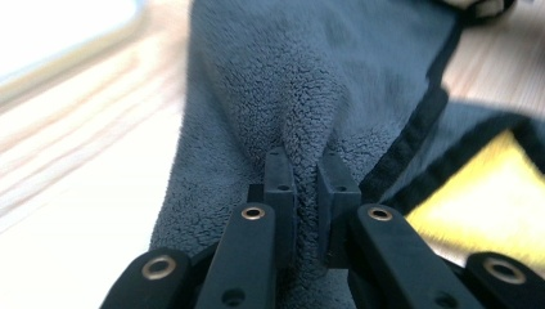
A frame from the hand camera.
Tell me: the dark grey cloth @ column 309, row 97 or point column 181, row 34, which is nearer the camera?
dark grey cloth @ column 309, row 97

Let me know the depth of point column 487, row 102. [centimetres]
18.7

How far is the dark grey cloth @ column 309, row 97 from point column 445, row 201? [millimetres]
88

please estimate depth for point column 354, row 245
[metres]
0.074

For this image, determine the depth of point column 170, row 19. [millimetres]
186

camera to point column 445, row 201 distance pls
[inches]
5.5

